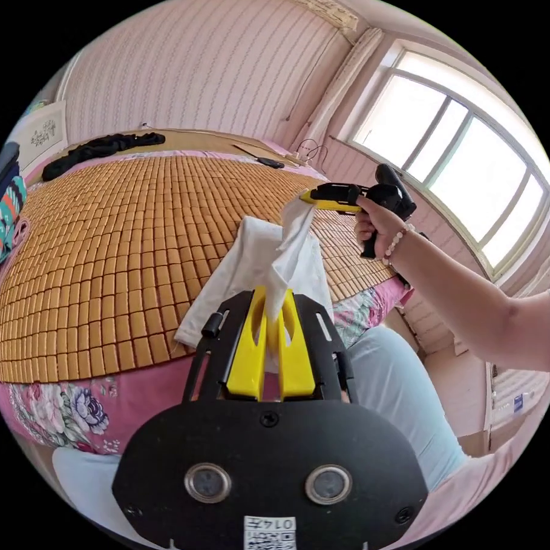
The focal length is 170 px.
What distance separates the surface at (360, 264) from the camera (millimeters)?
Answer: It's 525 mm away.
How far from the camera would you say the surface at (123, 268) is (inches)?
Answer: Close to 9.1 in.
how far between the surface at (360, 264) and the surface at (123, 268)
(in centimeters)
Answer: It's about 62.6 cm.
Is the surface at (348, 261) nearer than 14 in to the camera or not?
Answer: nope
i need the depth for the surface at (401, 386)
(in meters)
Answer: Around 0.210 m.
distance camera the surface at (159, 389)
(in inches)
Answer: It's roughly 6.0 in from the lens.
